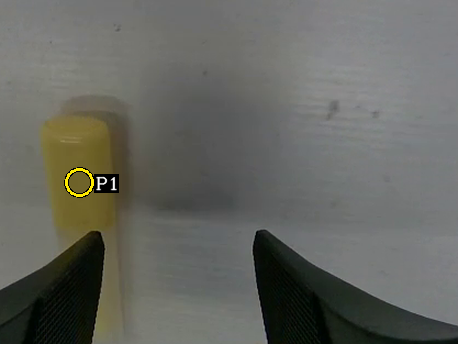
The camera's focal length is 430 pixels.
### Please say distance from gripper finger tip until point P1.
around 39 mm

